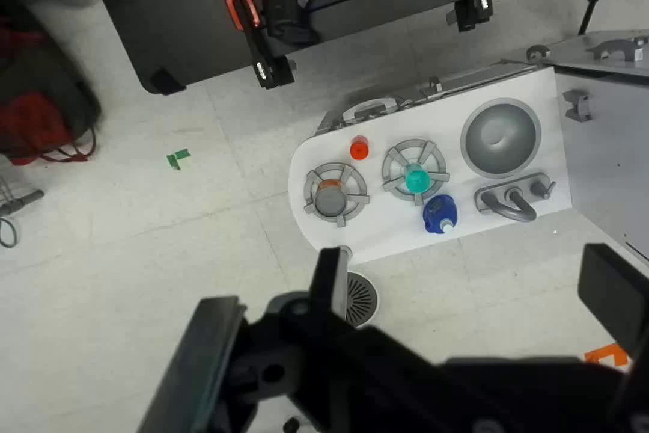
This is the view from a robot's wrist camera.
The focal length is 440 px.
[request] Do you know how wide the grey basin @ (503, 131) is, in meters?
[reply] 0.160 meters.
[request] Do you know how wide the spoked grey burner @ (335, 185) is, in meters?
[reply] 0.131 meters.
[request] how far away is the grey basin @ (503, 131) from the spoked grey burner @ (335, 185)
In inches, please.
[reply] 14.3 inches.
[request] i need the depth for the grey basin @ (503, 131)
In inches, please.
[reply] 35.9 inches.
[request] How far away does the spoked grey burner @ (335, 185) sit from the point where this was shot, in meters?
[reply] 0.877 meters.
